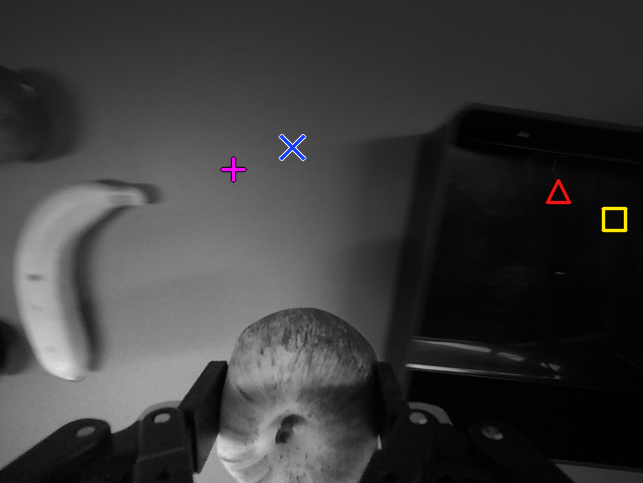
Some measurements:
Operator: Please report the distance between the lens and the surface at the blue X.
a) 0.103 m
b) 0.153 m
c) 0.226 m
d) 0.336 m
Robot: d
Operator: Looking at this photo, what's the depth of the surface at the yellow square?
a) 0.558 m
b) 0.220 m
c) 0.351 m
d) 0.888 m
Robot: c
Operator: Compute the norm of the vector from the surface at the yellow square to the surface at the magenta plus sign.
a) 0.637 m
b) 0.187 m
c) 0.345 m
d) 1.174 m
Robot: c
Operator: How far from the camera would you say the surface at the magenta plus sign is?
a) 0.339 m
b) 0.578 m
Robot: a
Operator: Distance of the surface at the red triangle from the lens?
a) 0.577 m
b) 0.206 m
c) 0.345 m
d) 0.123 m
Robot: c
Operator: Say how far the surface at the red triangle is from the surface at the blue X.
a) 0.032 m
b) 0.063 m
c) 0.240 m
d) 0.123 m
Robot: c
